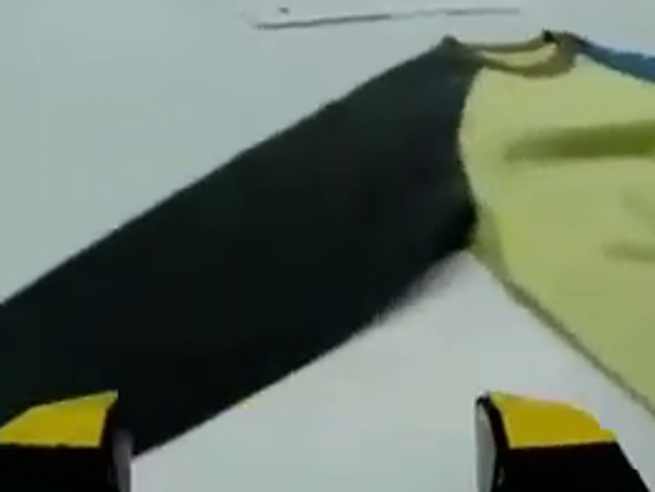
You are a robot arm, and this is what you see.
I'd like to know the distance between the thin pale strip at (385, 13) and the spot at (302, 237).
(A) 11.9 inches
(B) 33.7 inches
(C) 20.0 inches
(D) 7.0 inches
Answer: A
Tell me the distance from the camera to the thin pale strip at (385, 13).
(A) 18.1 inches
(B) 3.9 inches
(C) 39.0 inches
(D) 8.4 inches
Answer: A
From the camera, how far is the spot at (229, 460)?
(A) 10.0 inches
(B) 7.1 inches
Answer: B
How far is the spot at (302, 237) from me, looking through this camera?
(A) 10.0 inches
(B) 5.0 inches
Answer: A
Q: distance between the dark sleeve at (191, 289) and the spot at (212, 453)?
(A) 3.0 inches
(B) 6.3 inches
(C) 2.0 inches
(D) 4.3 inches
Answer: A
From the viewpoint of this shot, is the dark sleeve at (191, 289) under 14 inches away?
(A) No
(B) Yes
Answer: B
